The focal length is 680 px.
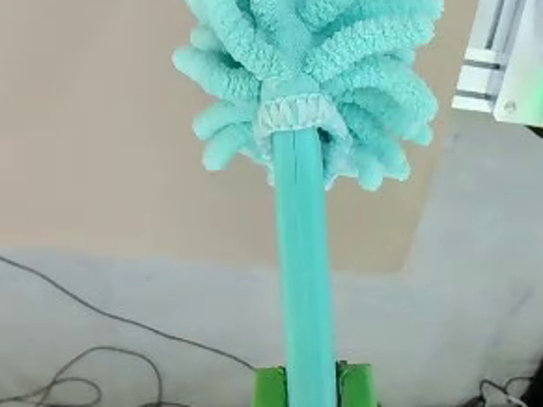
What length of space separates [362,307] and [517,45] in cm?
119.4

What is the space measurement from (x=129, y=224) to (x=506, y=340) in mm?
1541

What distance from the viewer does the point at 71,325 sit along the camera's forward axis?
1.680 m

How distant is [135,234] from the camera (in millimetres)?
477

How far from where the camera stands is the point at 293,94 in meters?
0.126

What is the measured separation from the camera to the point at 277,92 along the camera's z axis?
0.127m

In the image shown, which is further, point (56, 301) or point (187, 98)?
point (56, 301)

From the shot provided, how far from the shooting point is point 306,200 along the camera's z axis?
5.02 inches

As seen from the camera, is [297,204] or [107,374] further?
[107,374]

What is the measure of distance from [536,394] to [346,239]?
159.9 cm

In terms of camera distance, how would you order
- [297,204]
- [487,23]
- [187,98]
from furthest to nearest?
[487,23], [187,98], [297,204]

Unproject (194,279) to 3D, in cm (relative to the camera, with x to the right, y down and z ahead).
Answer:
(-18.3, 18.1, 161.1)

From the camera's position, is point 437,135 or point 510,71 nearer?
point 437,135

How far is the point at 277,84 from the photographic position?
0.417ft

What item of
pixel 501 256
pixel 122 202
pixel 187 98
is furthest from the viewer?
pixel 501 256

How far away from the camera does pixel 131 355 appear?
174.2 cm

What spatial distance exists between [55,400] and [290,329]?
1.898m

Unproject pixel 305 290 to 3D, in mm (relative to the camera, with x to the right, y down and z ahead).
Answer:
(6, 16, 126)

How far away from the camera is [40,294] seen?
1.621m

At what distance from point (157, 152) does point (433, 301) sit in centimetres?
136.2

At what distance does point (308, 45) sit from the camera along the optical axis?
13.0cm

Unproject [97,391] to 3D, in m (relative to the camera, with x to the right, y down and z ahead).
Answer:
(-0.488, 0.527, 1.816)

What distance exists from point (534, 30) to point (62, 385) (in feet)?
5.367
